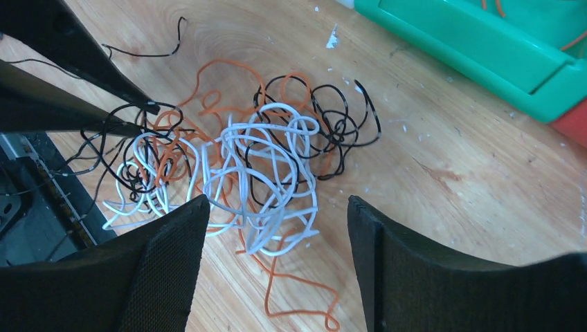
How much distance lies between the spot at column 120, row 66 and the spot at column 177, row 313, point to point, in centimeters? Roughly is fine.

roughly 24 cm

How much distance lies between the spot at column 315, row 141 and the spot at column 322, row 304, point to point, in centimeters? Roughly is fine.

roughly 11 cm

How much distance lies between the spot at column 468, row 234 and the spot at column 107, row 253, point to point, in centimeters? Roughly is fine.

roughly 18 cm

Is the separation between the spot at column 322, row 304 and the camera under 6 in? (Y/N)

N

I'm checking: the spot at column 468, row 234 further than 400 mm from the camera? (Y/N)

N

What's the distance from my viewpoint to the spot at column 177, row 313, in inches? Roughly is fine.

roughly 4 in

